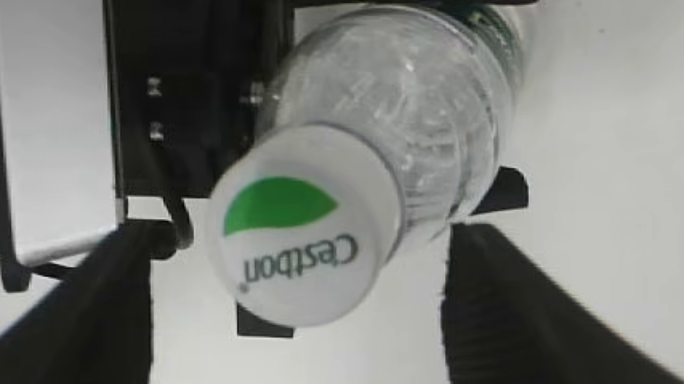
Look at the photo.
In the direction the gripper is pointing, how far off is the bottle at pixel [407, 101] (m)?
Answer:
0.048
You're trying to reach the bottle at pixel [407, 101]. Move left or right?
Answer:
right
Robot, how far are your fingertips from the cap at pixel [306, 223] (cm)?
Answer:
0.9
